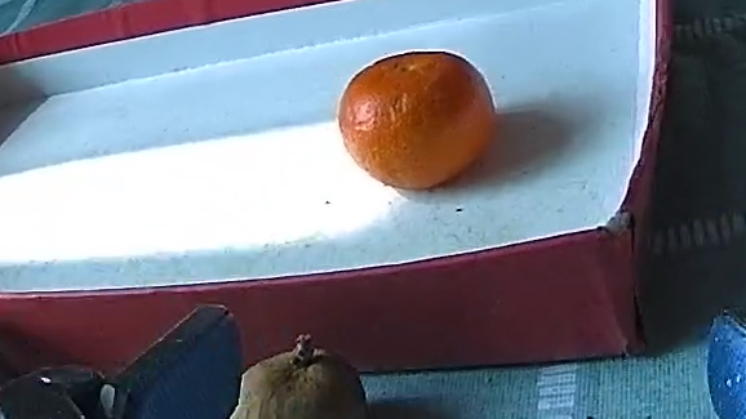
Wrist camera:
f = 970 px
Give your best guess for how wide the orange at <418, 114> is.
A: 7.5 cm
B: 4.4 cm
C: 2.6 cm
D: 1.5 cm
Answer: B
